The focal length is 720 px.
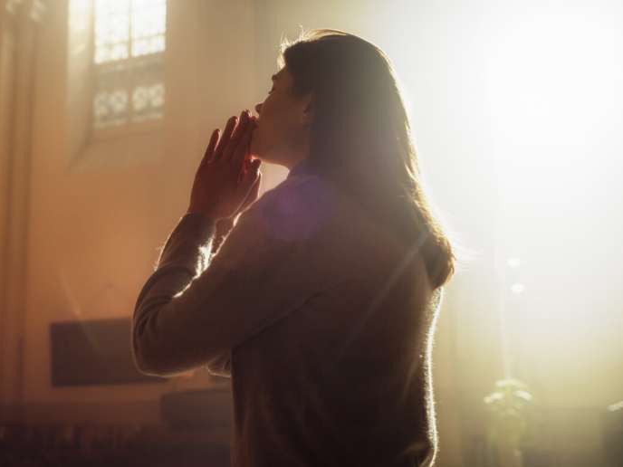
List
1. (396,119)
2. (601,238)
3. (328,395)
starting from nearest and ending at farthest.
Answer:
1. (328,395)
2. (396,119)
3. (601,238)

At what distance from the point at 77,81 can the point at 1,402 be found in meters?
4.35

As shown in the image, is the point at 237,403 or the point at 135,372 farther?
the point at 135,372

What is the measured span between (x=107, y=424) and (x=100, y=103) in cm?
457

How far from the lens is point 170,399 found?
702 centimetres

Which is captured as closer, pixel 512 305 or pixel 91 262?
pixel 512 305

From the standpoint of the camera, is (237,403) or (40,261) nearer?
(237,403)

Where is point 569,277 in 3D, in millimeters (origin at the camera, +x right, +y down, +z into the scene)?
(2733, 466, 7575)

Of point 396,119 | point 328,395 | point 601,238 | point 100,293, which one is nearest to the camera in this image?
point 328,395

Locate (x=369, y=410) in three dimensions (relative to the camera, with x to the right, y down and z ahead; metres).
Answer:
(0.08, 0.24, 0.98)

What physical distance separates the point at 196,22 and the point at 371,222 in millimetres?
8454

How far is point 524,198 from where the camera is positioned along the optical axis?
25.7 feet

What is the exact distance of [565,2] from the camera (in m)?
7.94

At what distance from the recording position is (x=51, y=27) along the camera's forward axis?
32.6ft

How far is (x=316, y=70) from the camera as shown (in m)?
1.17

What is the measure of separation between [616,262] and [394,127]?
7039 millimetres

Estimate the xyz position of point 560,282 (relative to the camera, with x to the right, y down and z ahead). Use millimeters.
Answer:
(2641, 524, 7588)

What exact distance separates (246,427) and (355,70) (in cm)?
58

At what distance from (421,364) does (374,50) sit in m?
0.52

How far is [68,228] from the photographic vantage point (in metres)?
9.32

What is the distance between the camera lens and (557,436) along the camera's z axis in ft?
23.6

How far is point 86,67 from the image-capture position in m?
10.1

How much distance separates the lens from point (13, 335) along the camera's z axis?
29.9 feet
